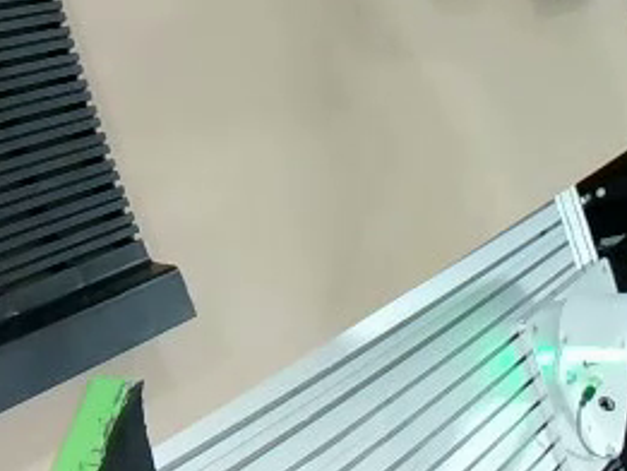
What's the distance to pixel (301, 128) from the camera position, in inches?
24.3 inches
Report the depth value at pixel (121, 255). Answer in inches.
18.5 inches
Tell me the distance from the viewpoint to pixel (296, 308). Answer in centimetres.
58.4 centimetres
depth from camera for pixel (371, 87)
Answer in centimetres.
67.8 centimetres
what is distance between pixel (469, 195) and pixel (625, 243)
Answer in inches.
69.4 inches
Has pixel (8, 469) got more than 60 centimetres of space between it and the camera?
no
